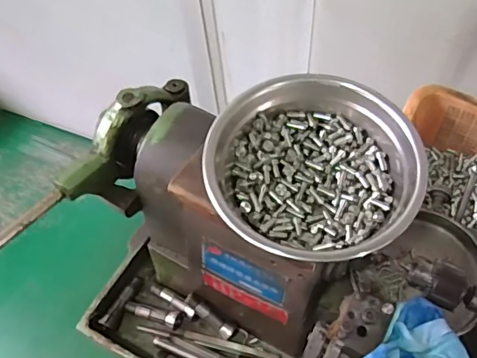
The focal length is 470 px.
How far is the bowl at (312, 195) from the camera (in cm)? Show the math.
Edge pixels: (202, 167), (427, 167)
Actual size ≈ 18.8 cm
Size in the image = 427 - 202 = 225 px
Depth = focal length × actual size / size in the image = 470 × 18.8 / 225 = 39.3 cm
